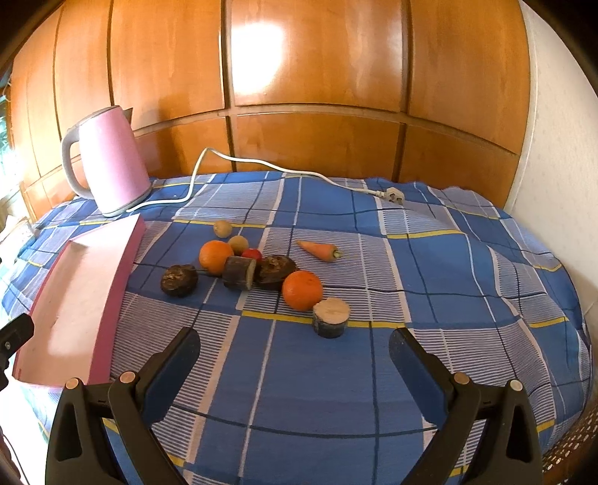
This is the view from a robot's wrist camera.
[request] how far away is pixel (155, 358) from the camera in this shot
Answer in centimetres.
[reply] approx. 7.3 cm
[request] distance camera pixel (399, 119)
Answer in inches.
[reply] approx. 15.3 in
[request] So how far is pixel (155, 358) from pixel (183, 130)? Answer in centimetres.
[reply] approx. 56.0 cm
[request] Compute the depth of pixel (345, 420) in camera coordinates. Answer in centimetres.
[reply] approx. 13.4 cm
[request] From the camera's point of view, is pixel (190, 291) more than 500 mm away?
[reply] no
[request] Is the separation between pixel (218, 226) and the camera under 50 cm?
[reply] yes
